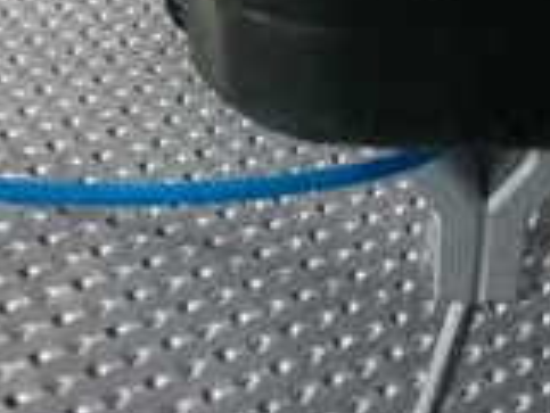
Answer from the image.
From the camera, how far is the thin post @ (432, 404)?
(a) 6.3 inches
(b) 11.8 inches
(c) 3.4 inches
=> b
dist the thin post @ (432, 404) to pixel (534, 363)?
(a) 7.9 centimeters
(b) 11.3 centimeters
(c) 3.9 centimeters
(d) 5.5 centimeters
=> b
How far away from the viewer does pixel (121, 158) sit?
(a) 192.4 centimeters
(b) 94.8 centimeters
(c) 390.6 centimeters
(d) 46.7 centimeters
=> d
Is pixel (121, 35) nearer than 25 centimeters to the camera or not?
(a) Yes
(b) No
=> b
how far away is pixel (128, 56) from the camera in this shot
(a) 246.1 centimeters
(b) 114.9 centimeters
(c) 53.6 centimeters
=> c
